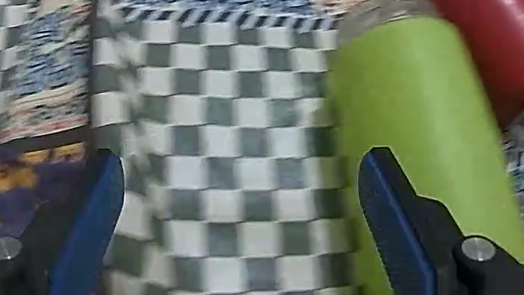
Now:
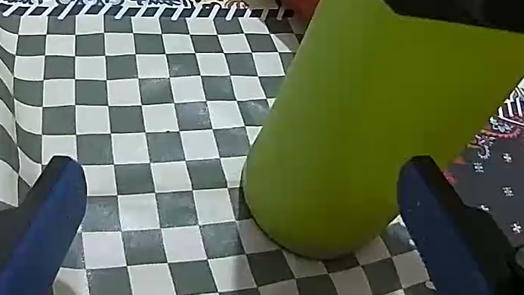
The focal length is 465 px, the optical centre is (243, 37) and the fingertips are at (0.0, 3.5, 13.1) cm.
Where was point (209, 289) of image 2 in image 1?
out of view
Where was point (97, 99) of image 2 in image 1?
[224, 119]
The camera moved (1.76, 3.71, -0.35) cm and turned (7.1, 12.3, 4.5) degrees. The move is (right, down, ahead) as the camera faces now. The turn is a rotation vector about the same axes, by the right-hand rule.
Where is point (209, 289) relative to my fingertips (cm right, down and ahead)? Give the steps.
In image 1: out of view, so can't triangulate
Depth by eye: about 14.8 cm
Right of the camera: about -1.2 cm
Down from the camera: about 8.9 cm
From the fingertips = (right, down, depth) - fingertips = (-1.2, 8.9, 14.8) - (0.0, 3.5, 13.1) = (-1.2, 5.4, 1.7) cm
Between the fingers? no
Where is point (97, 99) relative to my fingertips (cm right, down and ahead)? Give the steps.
In image 1: (224, 119)
Lens distortion: small
Corrected for the turn = (224, 119) rotated by (-7.1, -12.3, -4.5) degrees = (129, 189)
Disparity in y = 189 - 99 = 90 px
Pixels from centre = 189 - 37 = 152 px
Depth = (focal length * move down - pixels from centre * move ahead) / disparity = (465 * 3.71 - 152 * (-0.35)) / 90 = (1725.15 - (-53.2)) / 90 = 1778.35 / 90 = 19.8 cm
Right of the camera: about -6.5 cm
Down from the camera: about 2.7 cm
From the fingertips = (right, down, depth) - fingertips = (-6.5, 2.7, 19.8) - (0.0, 3.5, 13.1) = (-6.5, -0.8, 6.7) cm
Between the fingers? no
